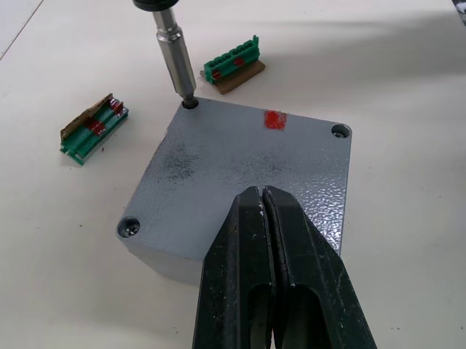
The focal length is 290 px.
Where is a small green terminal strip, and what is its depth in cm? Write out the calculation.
Pixel: (246, 54)
Opposite edges: (205, 77), (258, 46)
Span in the image = √((258 - 205)² + (77 - 46)²) = 61 px
True span ≈ 4.4 cm
Depth = focal length · true span / span in the image = 290 · 4.4 / 61 = 20.9 cm
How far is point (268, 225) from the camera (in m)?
0.079
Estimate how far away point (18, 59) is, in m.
0.235
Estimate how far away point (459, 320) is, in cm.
13.7
